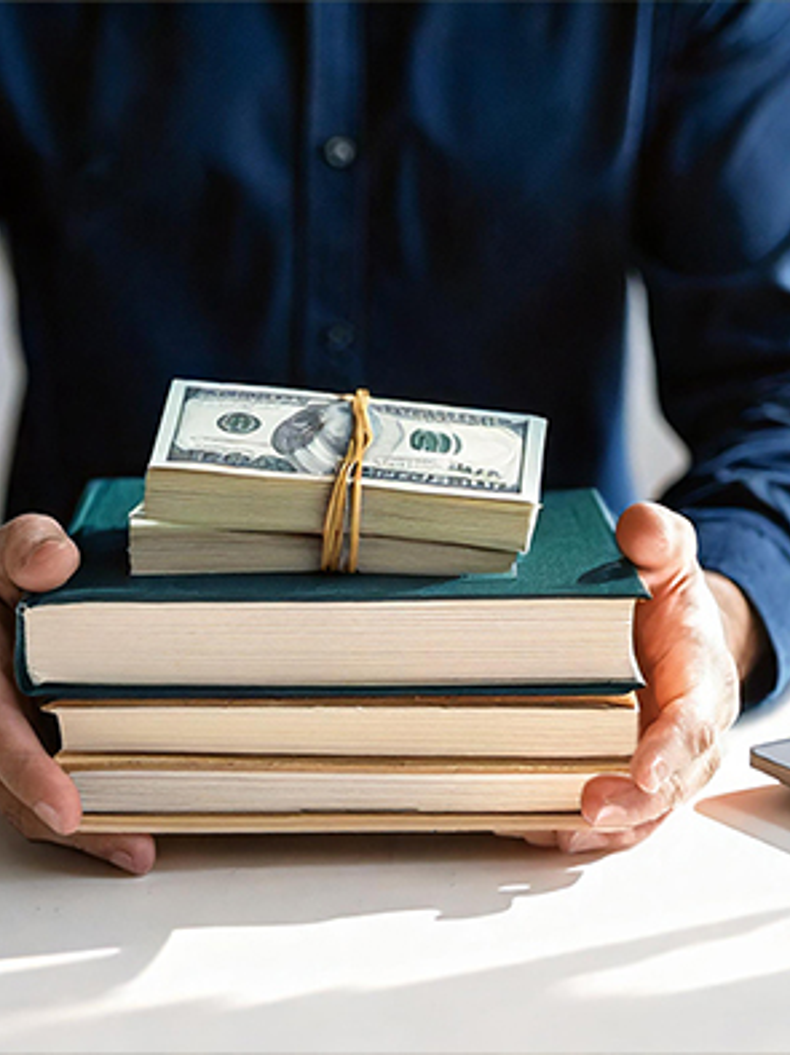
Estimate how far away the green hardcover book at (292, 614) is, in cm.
85.1
